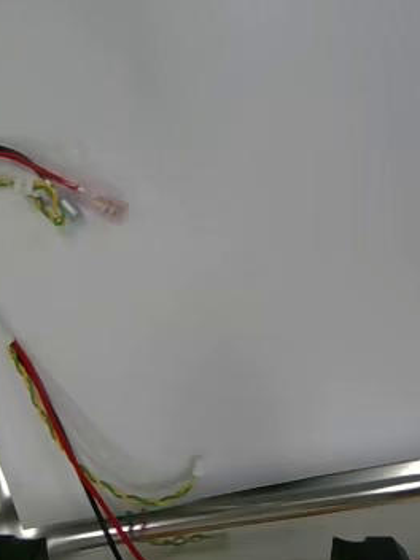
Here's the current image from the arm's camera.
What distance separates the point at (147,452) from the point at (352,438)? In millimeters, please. 74 millimetres
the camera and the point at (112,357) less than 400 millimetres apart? Yes
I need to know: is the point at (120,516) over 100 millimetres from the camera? Yes
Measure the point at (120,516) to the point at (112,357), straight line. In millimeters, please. 65 millimetres
